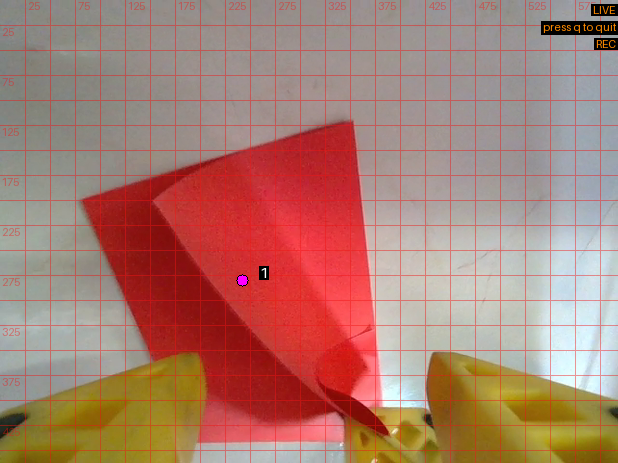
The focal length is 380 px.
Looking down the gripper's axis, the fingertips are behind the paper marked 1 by 0.05 metres.
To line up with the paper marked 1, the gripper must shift left.
